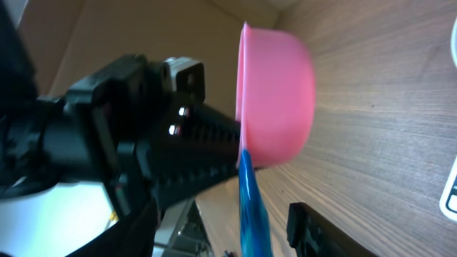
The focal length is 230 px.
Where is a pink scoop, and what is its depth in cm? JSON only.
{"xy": [275, 83], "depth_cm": 10.3}
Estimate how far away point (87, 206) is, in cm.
189.1
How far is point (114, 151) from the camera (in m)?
0.12
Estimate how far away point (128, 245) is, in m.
0.07
